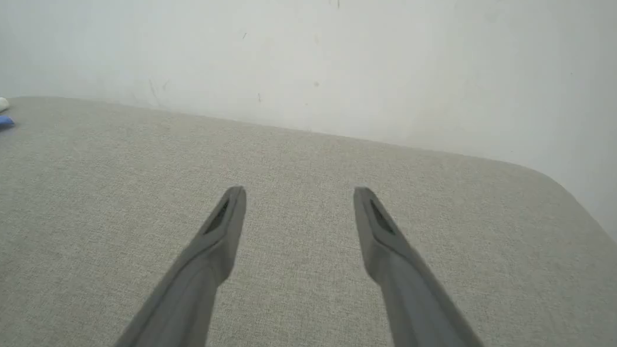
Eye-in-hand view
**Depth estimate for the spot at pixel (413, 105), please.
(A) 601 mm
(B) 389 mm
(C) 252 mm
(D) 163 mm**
(A)

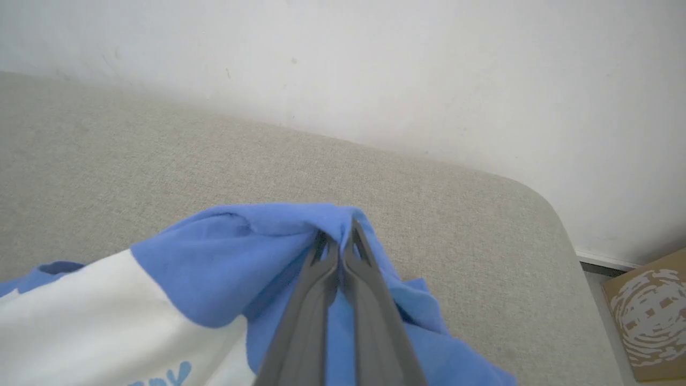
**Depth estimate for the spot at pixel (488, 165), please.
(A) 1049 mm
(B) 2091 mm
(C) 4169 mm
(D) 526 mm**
(D)

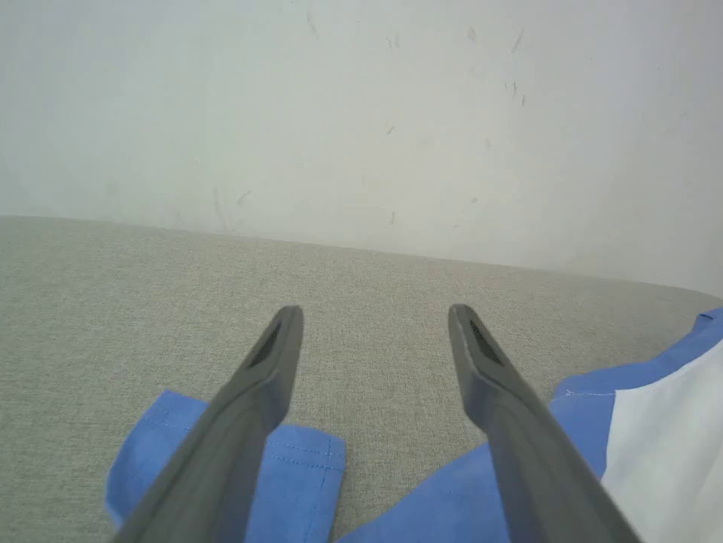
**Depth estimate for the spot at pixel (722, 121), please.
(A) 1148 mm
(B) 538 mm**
(B)

